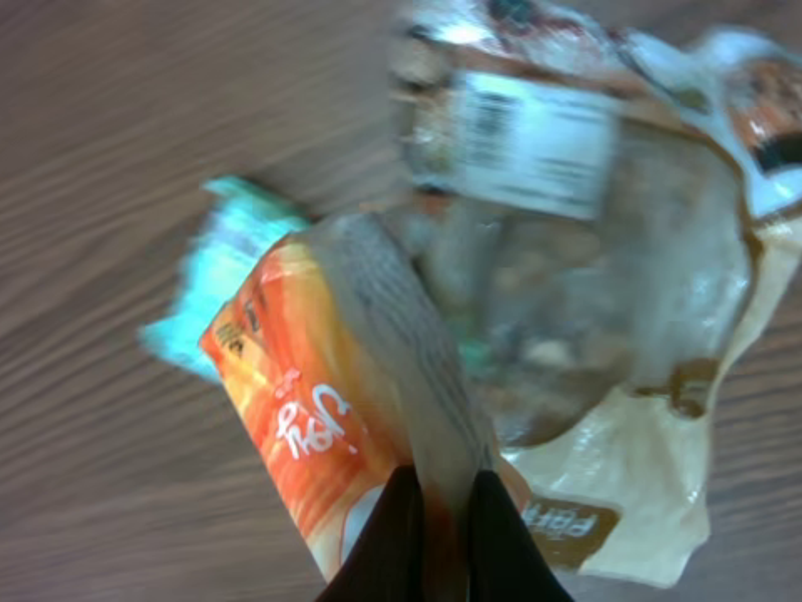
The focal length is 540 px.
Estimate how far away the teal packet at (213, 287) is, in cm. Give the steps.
True size ~ 8.3 cm
Opposite edges: (175, 365), (263, 189)
Size in pixels = sqrt((263 - 175)**2 + (365 - 189)**2) = 197 px
Depth = focal length * true size / size in pixels = 540 * 8.3 / 197 = 22.8 cm
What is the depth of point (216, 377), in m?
0.243
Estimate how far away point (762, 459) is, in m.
0.219
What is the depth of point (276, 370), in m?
0.104
